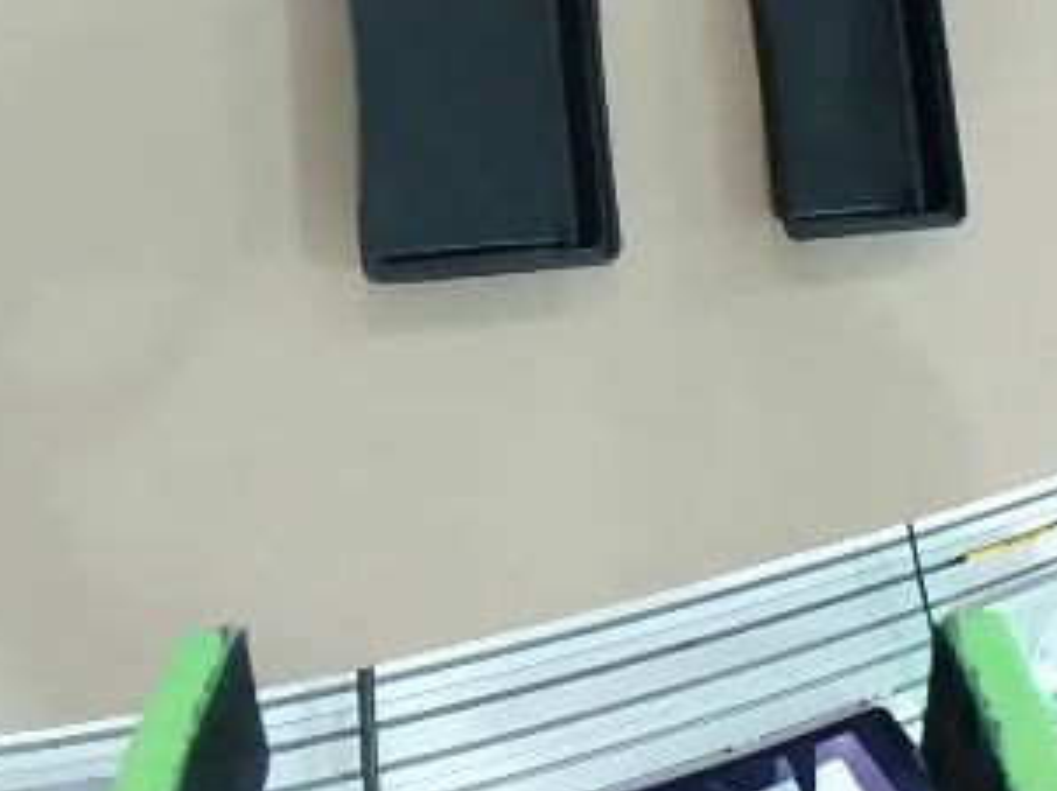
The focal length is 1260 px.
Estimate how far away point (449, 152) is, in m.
0.653
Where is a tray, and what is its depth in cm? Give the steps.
Position in the image: (488, 166)
Endpoints: (358, 95), (599, 81)
Span in pixels = √((599 − 358)² + (95 − 81)²) = 241 px
Actual span ≈ 12.8 cm
Distance from the camera = focal length × actual span / span in pixels = 1260 × 12.8 / 241 = 66.9 cm
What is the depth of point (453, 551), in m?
0.645
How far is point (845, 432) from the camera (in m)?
0.752
